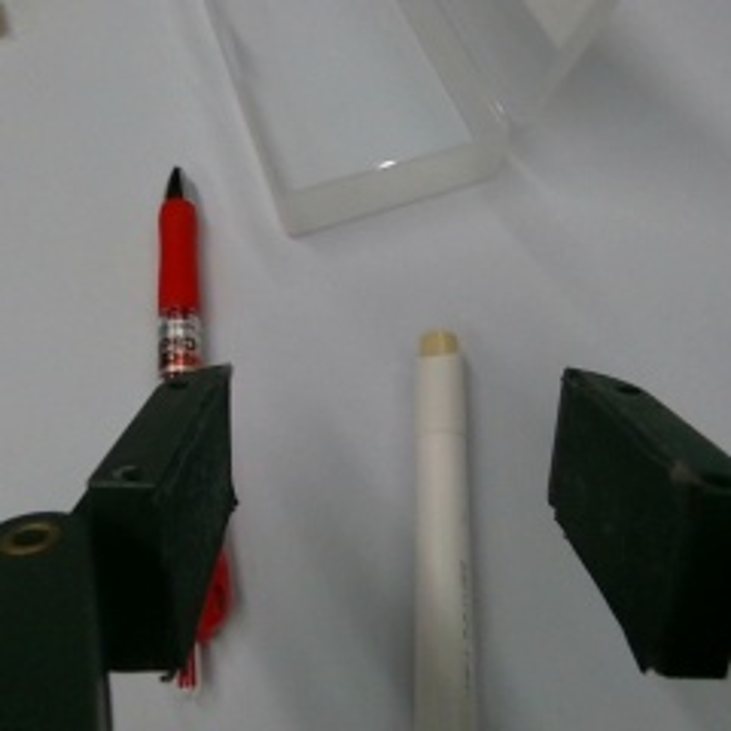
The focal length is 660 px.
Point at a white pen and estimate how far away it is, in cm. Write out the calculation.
Pixel: (440, 504)
Edges: (415, 529), (470, 529)
Span in the image = 470 - 415 = 55 px
Actual span: about 1.3 cm
Depth = focal length * actual span / span in the image = 660 * 1.3 / 55 = 15.6 cm
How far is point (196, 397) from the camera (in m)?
0.092
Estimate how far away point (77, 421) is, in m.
0.182
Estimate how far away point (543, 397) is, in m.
0.176
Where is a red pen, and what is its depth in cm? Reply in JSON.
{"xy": [178, 281], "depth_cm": 18.8}
